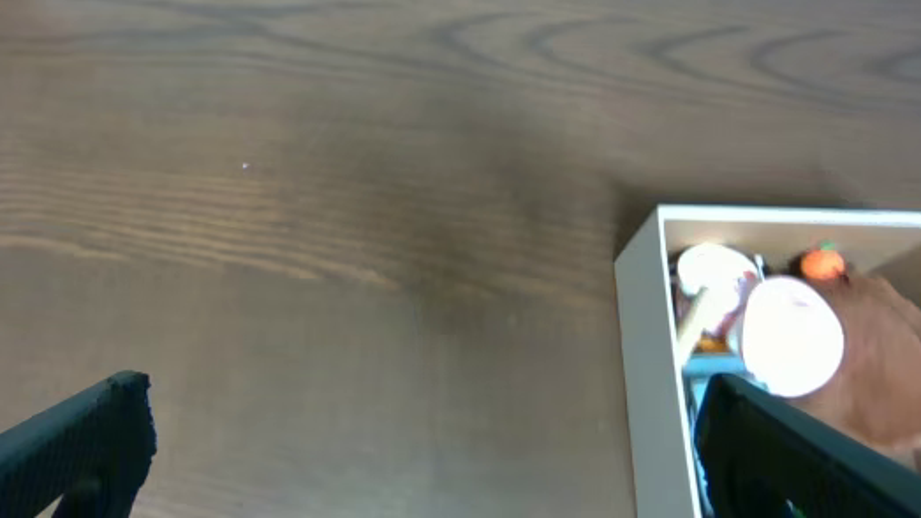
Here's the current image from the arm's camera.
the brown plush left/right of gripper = right
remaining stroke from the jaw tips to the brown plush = 6.5 inches
